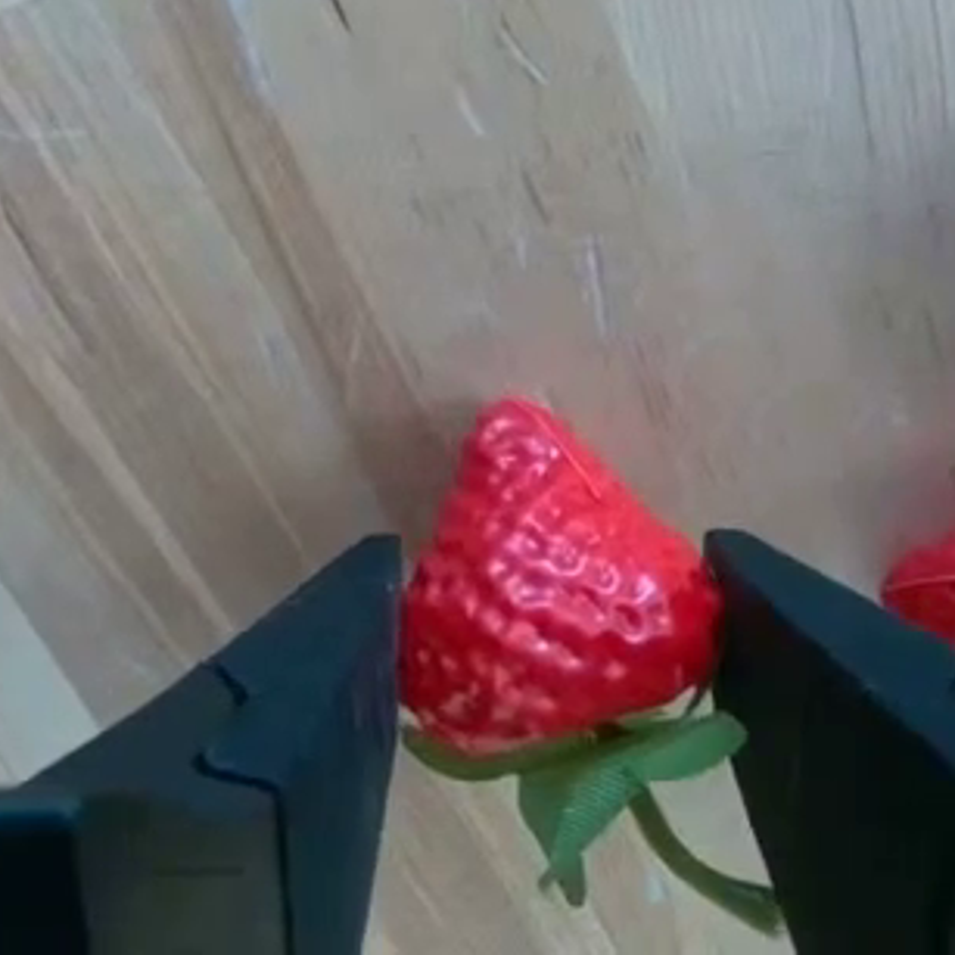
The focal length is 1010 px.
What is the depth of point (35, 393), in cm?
11.1
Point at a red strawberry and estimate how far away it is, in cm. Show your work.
Position in the image: (558, 598)
Edges: (425, 726), (632, 502)
Size in pixels = sqrt((632 - 425)^2 + (726 - 502)^2) = 305 px
Real size ≈ 2.9 cm
Distance = focal length * real size / size in pixels = 1010 * 2.9 / 305 = 9.6 cm
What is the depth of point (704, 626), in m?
0.093
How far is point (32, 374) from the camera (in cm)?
11.0
